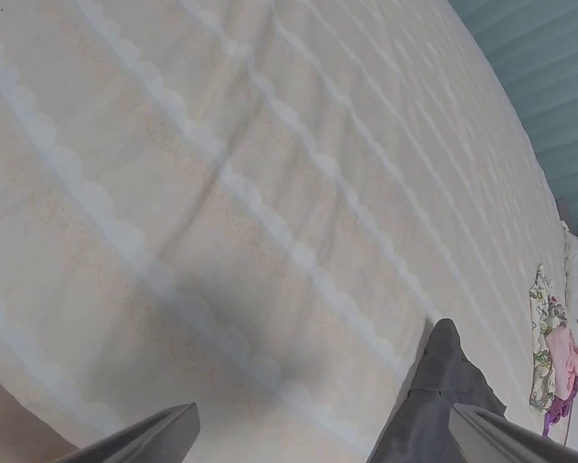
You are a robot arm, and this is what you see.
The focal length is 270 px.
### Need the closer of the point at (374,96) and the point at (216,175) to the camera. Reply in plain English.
Should be the point at (216,175).

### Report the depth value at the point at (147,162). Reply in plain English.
Close to 154 mm.

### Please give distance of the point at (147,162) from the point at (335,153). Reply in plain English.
Straight line: 147 mm.

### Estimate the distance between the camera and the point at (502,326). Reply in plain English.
Its depth is about 352 mm.

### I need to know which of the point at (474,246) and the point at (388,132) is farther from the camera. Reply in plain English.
The point at (474,246) is the more distant one.

